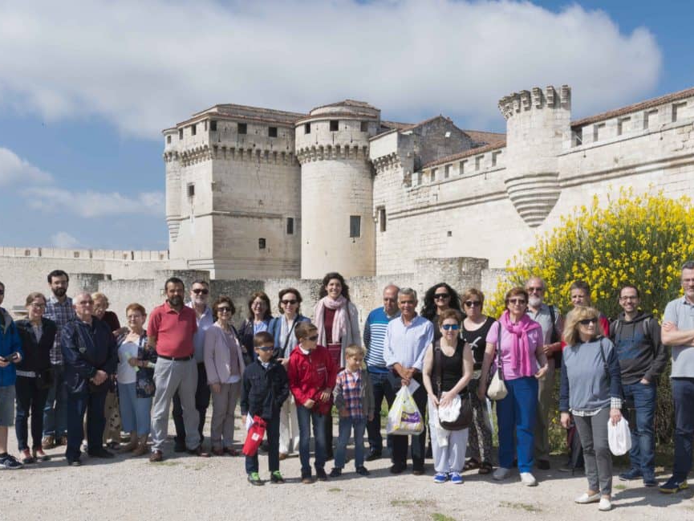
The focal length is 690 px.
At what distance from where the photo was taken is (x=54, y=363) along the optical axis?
23.9 ft

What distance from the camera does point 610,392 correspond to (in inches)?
217

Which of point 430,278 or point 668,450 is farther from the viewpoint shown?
point 430,278

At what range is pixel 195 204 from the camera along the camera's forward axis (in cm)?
3014

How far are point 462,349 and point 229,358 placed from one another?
2.54 metres

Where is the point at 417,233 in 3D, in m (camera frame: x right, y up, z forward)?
(2.64, 1.02, 25.68)

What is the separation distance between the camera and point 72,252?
44947 millimetres

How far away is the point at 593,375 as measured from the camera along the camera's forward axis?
5.53 metres

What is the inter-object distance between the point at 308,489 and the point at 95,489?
5.99 feet

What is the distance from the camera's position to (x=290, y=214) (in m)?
30.9

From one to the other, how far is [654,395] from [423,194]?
19677mm

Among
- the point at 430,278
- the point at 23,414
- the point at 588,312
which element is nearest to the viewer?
the point at 588,312

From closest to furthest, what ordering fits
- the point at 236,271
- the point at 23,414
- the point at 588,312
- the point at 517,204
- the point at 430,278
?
the point at 588,312 → the point at 23,414 → the point at 430,278 → the point at 517,204 → the point at 236,271

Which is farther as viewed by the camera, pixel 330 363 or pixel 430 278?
pixel 430 278

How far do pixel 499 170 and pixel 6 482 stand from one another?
56.0ft

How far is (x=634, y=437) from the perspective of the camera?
6.17m

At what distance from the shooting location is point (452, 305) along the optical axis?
6604 mm

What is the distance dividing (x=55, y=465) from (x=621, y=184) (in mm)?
13870

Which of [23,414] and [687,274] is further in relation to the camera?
[23,414]

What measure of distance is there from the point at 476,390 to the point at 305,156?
23.4m

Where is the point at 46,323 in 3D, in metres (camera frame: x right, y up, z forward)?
(-3.00, -0.63, 6.96)

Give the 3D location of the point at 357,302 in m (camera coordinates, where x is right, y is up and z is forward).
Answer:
(0.27, -1.09, 18.06)

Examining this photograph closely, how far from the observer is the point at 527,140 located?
18348 millimetres
